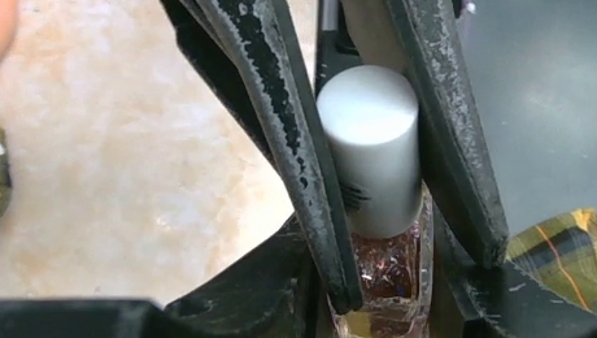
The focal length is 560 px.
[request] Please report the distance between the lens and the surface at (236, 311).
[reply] 76 mm
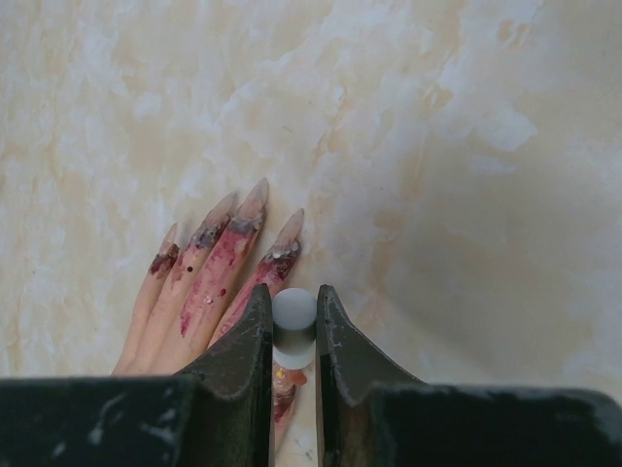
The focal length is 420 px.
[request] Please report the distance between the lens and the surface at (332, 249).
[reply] 171 mm
